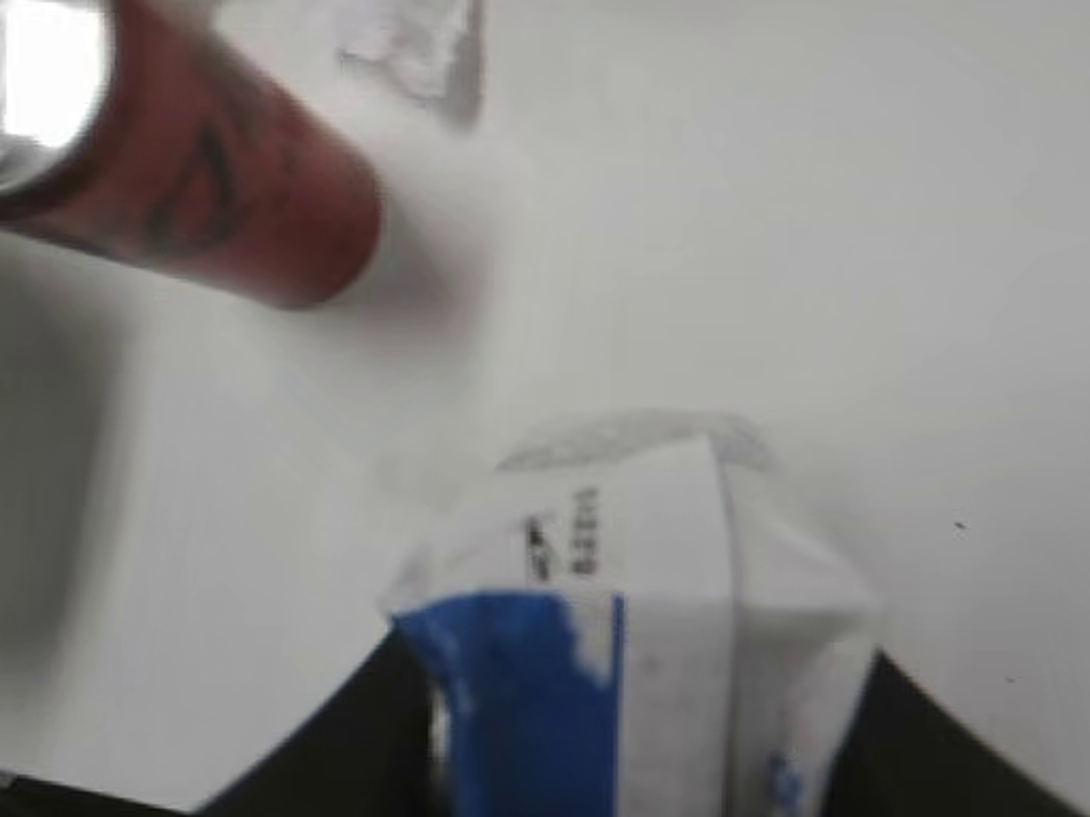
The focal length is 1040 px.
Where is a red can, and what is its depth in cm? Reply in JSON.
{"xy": [116, 132], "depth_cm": 17.0}
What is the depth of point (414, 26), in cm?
28.4
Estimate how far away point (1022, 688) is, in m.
0.295
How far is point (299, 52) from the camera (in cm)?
30.5
